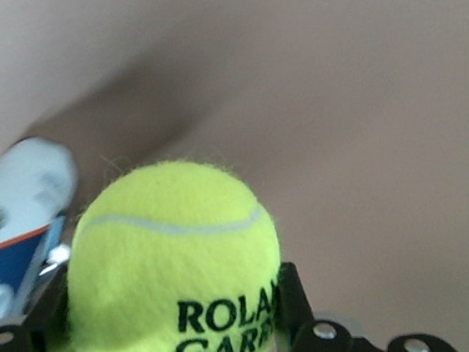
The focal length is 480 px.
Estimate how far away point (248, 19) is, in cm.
38.8
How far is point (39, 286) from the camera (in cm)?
37.3
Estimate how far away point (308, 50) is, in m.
0.400
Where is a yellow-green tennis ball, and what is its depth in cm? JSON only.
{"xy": [176, 255], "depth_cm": 11.8}
